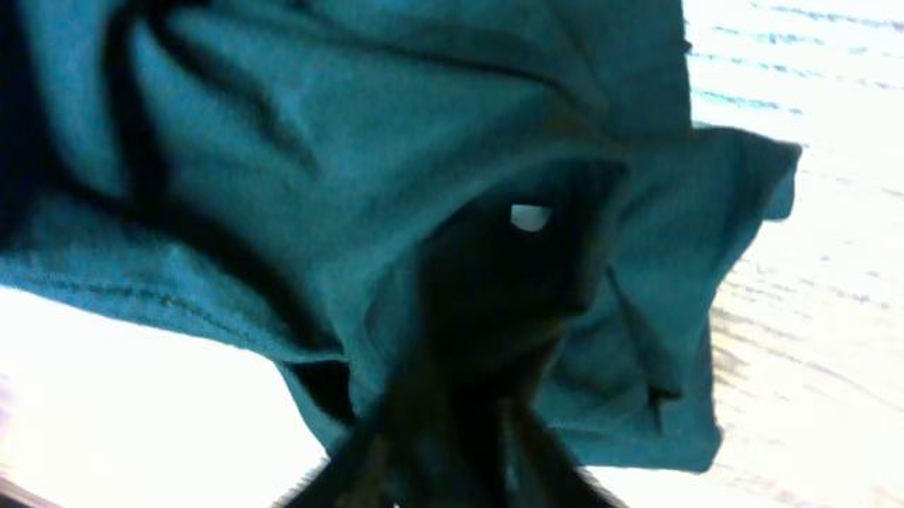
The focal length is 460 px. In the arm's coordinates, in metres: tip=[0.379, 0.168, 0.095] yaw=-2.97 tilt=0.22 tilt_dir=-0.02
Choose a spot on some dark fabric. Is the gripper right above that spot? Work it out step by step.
Dark fabric: pixel (302, 146)
Spot straight below the gripper: (503, 243)
Error right in the picture ≈ -0.059 m
Error up in the picture ≈ 0.045 m
Picture right, in the arm's axes = (cos(yaw), sin(yaw)) = (cos(-2.97), sin(-2.97)) = (-0.985, -0.171)
Picture up, in the arm's axes = (-sin(yaw), cos(yaw)) = (0.171, -0.985)
Move = error right * picture right + error up * picture up = -0.059 * (-0.985, -0.171) + 0.045 * (0.171, -0.985) = (0.066, -0.034) m
New position = tip + move = (0.379, 0.168) + (0.066, -0.034) = (0.445, 0.134) m
Distance to move = sqrt(0.066^2 + (-0.034)^2) = 0.074 m
Lined up (within 0.02 m)? 0.074 >= 0.02, so no
